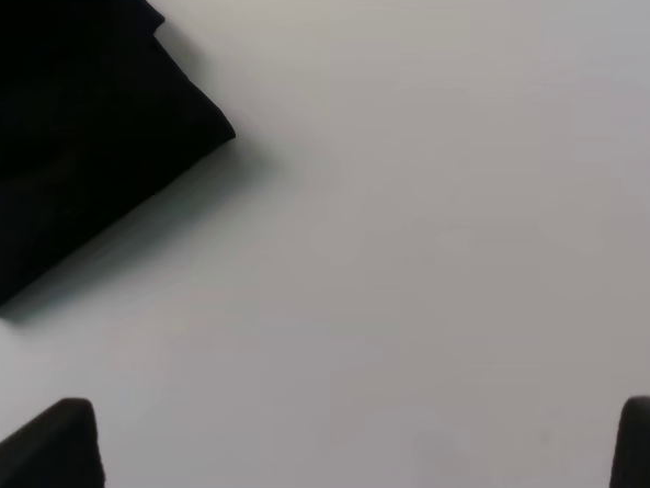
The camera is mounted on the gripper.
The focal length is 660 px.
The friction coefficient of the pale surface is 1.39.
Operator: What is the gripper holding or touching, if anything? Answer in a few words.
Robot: Nothing that can be seen
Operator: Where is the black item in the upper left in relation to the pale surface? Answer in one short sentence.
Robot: The black item is on the pale surface.
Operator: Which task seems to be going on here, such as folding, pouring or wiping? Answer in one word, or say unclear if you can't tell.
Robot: Unclear
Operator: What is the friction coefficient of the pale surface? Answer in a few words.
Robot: 1.39
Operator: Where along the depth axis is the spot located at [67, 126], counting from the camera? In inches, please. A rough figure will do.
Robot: 13 inches
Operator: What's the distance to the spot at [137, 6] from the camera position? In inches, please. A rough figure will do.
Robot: 14 inches
